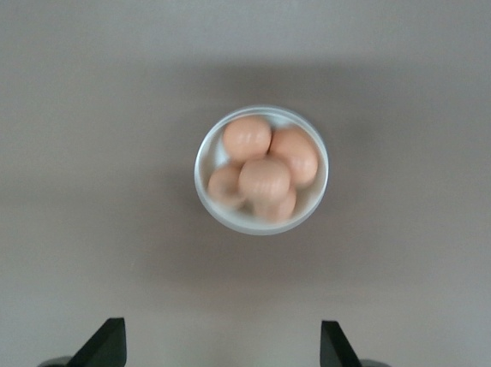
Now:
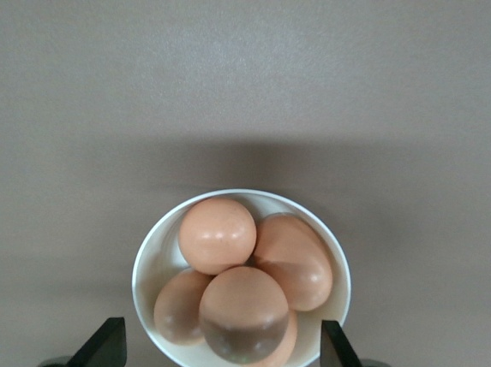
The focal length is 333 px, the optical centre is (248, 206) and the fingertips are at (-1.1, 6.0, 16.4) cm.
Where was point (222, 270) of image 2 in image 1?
[250, 159]
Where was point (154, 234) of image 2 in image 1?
[207, 138]
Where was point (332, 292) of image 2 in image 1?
[317, 173]
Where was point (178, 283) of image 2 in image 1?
[223, 169]
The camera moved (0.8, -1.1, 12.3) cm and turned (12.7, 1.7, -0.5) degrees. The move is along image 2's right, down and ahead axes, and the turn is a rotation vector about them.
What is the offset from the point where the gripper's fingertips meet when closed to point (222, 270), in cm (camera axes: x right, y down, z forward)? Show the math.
Same point in image 1: (250, 159)
Lens distortion: small
Corrected for the turn = (250, 159) rotated by (-12.7, -1.7, 0.5) degrees = (240, 233)
Disparity in y = 233 - 270 = -37 px
Pixels from centre = 233 - 206 = 27 px
Depth = (focal length * move down - pixels from centre * move ahead) / disparity = (333 * (-1.1) - 27 * 12.3) / (-37) = (-366.3 - 332.1) / (-37) = -698.4 / (-37) = 18.9 cm
Right of the camera = (x - centre x) * depth / focal length = (222 - 248) * 18.9 / 333 = -1.5 cm
Down from the camera = (y - centre y) * depth / focal length = (270 - 206) * 18.9 / 333 = 3.6 cm
Offset = (right, down, depth) - fingertips = (-1.5, 3.6, 18.9) - (-1.1, 6.0, 16.4) = (-0.4, -2.4, 2.5) cm
If I closed now, would that point be between the fingertips? no
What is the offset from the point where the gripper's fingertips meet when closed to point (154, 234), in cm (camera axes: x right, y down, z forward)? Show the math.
Same point in image 1: (207, 138)
Lens distortion: small
Corrected for the turn = (207, 138) rotated by (-12.7, -1.7, 0.5) degrees = (198, 212)
Disparity in x = 198 - 154 = 44 px
Pixels from centre = 198 - 248 = -50 px
Depth = (focal length * move right - pixels from centre * move ahead) / disparity = (333 * 0.8 - (-50) * 12.3) / 44 = (266.4 - (-615)) / 44 = 881.4 / 44 = 20.0 cm
Right of the camera = (x - centre x) * depth / focal length = (154 - 248) * 20.0 / 333 = -5.6 cm
Down from the camera = (y - centre y) * depth / focal length = (234 - 206) * 20.0 / 333 = 1.7 cm
Offset = (right, down, depth) - fingertips = (-5.6, 1.7, 20.0) - (-1.1, 6.0, 16.4) = (-4.5, -4.3, 3.6) cm
If I closed now, would that point be between the fingertips? no
